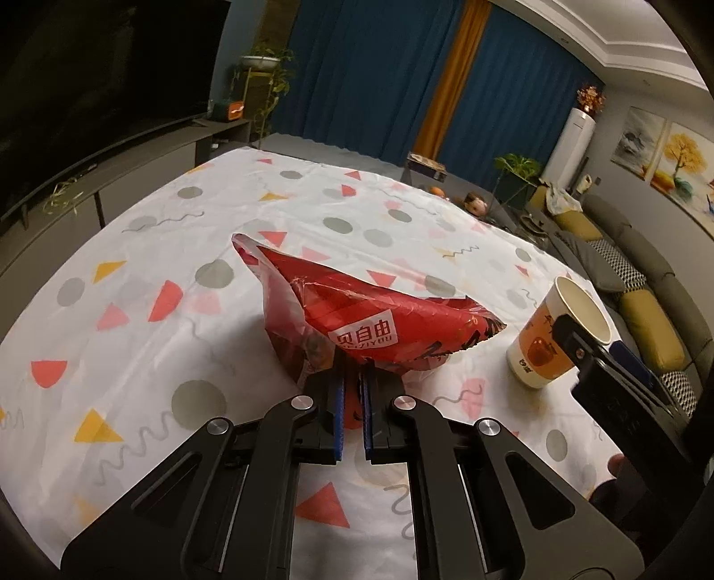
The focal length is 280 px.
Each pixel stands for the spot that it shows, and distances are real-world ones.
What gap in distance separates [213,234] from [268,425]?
0.204 metres

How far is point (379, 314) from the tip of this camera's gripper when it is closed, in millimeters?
52

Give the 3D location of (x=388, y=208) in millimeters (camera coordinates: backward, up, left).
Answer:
(-349, 99, -44)

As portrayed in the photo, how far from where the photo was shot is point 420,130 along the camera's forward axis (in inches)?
101.90

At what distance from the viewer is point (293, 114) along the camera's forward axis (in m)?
2.627

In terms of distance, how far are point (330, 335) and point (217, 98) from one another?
2.226 meters

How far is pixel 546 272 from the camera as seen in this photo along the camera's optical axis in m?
0.370

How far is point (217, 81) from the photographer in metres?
1.374

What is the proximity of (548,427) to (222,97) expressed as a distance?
238.7 centimetres

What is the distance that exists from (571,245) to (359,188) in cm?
192.6

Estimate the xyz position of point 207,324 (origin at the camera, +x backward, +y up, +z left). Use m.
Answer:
(-0.154, -0.026, 0.094)

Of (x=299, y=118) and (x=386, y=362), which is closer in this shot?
(x=386, y=362)

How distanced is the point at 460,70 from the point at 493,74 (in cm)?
38.6

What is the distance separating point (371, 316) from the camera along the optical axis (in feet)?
0.281

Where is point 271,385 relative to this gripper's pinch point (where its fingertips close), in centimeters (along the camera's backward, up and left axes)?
(-0.9, -2.2, 4.6)

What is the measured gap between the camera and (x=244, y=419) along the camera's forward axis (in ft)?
0.394

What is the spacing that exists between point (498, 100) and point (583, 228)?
168.0 cm

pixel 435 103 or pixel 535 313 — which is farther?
pixel 435 103

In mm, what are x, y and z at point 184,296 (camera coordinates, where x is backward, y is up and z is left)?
(-163, -9, 119)

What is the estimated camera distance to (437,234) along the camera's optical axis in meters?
0.336

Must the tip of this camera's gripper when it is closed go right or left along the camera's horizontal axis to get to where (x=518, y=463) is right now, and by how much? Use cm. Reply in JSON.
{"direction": "right", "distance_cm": 4.2}

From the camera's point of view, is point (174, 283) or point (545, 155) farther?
point (545, 155)

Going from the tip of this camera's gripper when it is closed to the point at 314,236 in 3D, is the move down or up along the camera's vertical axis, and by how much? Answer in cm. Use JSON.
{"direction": "up", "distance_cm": 8.0}

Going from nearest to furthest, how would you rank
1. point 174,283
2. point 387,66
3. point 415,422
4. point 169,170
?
point 415,422, point 174,283, point 169,170, point 387,66

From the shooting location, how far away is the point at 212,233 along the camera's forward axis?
22.0 centimetres

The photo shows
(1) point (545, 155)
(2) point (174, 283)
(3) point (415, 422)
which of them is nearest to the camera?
(3) point (415, 422)

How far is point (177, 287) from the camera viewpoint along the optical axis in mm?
166
